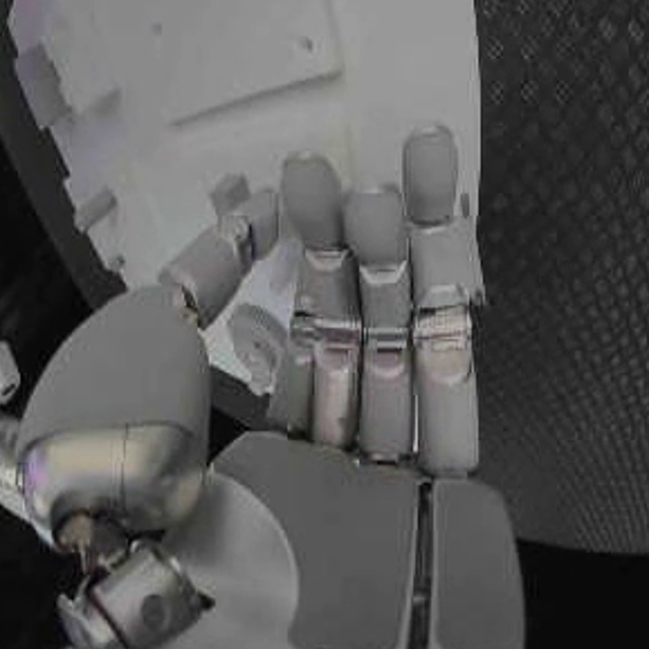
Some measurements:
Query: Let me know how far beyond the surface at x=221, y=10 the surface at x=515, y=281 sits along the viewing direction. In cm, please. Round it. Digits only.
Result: 4
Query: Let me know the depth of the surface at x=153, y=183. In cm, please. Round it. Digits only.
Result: 17
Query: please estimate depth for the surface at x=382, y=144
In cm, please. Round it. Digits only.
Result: 11
